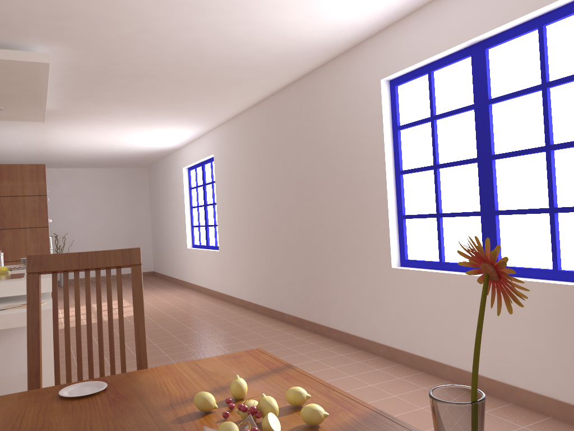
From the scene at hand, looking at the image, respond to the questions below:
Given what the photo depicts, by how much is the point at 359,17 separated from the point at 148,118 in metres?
3.63

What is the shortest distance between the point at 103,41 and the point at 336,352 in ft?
9.89

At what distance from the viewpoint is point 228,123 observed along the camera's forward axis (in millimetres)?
6712

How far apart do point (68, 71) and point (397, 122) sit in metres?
2.81

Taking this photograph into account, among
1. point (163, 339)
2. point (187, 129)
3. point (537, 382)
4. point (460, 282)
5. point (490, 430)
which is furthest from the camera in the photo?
point (187, 129)

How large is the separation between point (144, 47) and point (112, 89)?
4.16ft

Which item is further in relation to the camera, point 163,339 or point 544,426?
point 163,339

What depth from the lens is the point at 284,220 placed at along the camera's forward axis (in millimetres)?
5359

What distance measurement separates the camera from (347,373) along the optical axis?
3549mm

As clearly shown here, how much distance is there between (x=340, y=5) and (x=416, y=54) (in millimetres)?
630

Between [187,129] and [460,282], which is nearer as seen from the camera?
[460,282]

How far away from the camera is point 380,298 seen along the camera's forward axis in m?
3.92

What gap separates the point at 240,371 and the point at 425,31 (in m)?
2.83

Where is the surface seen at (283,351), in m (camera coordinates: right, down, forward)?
(-0.03, 1.16, 4.25)

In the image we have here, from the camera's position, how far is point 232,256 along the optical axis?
22.4 feet

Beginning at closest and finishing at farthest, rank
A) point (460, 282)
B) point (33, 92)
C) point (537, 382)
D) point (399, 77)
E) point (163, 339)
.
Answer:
point (537, 382) → point (460, 282) → point (399, 77) → point (33, 92) → point (163, 339)

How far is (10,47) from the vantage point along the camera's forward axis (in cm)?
365

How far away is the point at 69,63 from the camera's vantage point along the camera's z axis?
4075mm

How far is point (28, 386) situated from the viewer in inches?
56.2

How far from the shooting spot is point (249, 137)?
6.12 metres

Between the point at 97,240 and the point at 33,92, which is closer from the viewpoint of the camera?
the point at 33,92

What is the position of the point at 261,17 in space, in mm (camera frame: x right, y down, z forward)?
(-173, -1341, 3374)

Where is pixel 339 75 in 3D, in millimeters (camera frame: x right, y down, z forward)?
(456, -1203, 4276)
